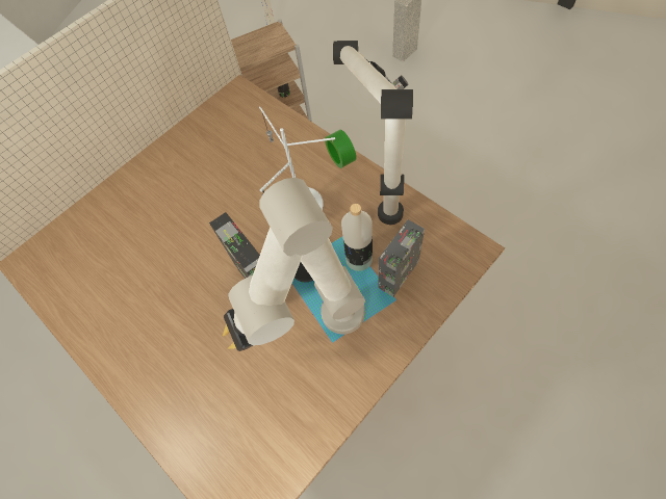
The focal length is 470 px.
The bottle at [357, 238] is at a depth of 133 centimeters.
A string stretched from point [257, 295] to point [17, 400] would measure 207 centimeters.
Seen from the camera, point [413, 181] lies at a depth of 271 centimeters.
